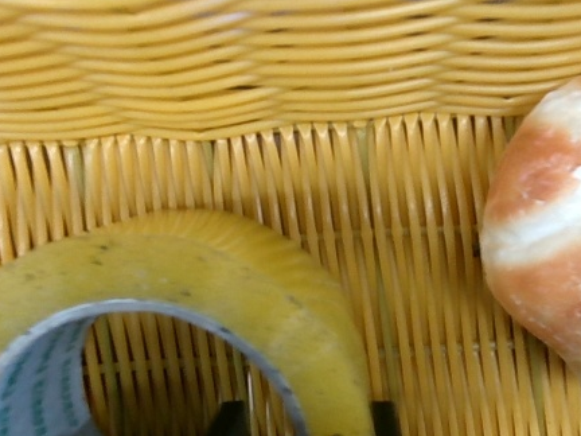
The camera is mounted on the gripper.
Of pixel 494,341 and pixel 338,429, the shallower in depth is pixel 338,429.
Along the camera's viewing axis, pixel 191,198 is 165 mm out.
From where the picture was taken, pixel 396,28 is about 115 mm away.
distance from pixel 494,341 to pixel 191,198 is roughly 106 mm
In camera coordinates, pixel 133,424 has a depth of 177 mm.
Seen from the camera, pixel 448,411 lies at a depth of 164 mm.
Seen from the camera, pixel 304,320 lies at a depth of 113 mm.
